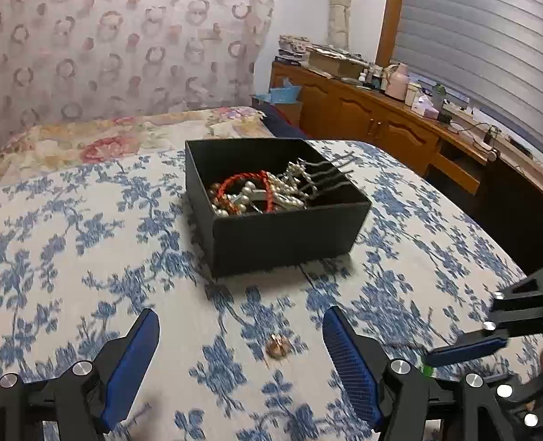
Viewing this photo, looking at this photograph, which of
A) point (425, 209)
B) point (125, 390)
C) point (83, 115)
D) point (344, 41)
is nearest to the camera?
point (125, 390)

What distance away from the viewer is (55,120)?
4.704 ft

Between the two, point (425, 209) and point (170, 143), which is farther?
point (170, 143)

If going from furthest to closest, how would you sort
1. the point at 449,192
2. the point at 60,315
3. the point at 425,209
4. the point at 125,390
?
the point at 449,192
the point at 425,209
the point at 60,315
the point at 125,390

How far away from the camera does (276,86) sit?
2145 mm

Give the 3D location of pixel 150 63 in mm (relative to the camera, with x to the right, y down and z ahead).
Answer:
(-820, -1140, 1621)

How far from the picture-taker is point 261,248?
0.644 feet

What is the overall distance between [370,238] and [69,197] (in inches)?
12.86

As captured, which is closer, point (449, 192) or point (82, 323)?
point (82, 323)

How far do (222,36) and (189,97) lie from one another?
0.549 m

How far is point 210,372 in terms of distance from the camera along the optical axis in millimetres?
142

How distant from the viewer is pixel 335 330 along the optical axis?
0.335 ft

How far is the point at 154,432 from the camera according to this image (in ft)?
0.346

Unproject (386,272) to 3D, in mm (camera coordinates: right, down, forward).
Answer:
(107, 46, 238)

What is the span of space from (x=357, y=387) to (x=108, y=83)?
2.119 m

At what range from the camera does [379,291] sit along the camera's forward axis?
219 millimetres

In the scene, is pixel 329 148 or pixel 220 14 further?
pixel 220 14

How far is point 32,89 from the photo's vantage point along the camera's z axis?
1.202 metres

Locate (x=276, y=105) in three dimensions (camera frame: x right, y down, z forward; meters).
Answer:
(0.052, -0.812, 1.859)

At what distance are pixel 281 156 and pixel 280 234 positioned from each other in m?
0.133

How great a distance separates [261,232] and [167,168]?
19.2 centimetres

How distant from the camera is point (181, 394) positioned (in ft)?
0.418

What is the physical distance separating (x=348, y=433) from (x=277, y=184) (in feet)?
0.733
